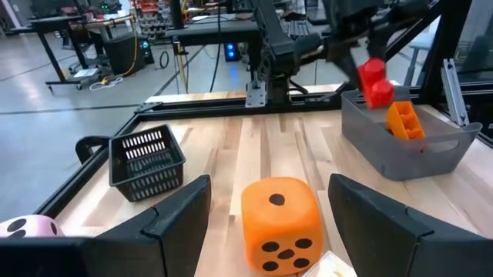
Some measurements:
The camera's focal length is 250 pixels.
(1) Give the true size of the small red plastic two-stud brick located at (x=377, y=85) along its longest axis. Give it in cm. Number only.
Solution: 6.7
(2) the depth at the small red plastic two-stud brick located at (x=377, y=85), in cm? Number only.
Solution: 32.8
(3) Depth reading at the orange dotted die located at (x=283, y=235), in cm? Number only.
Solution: 23.8
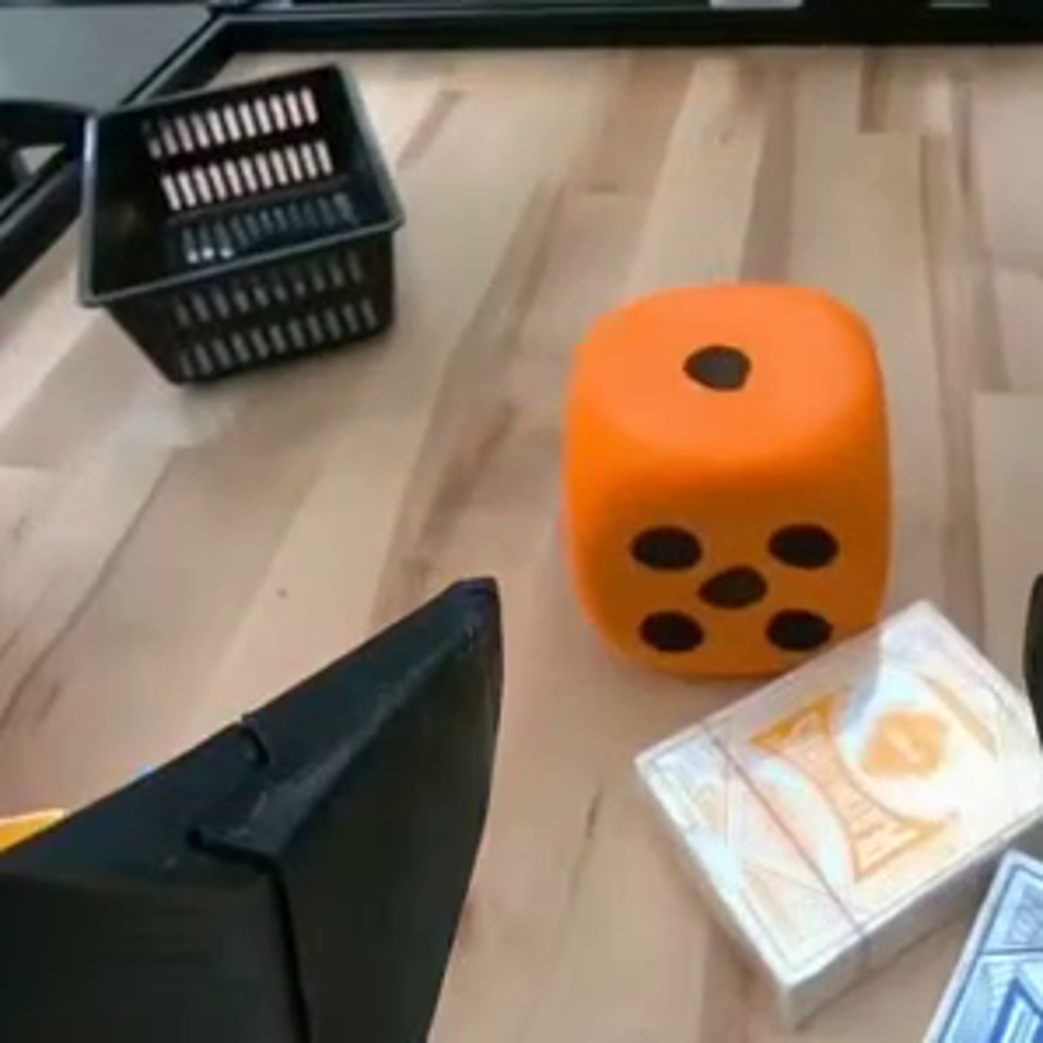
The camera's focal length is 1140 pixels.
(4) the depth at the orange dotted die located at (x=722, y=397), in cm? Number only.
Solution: 27.8
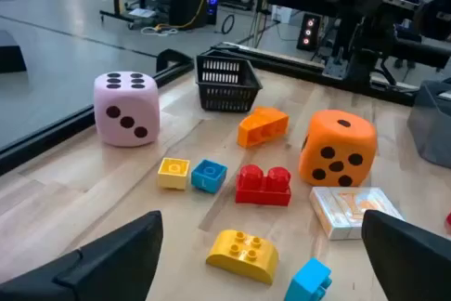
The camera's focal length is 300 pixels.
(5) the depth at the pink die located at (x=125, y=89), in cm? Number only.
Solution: 37.2
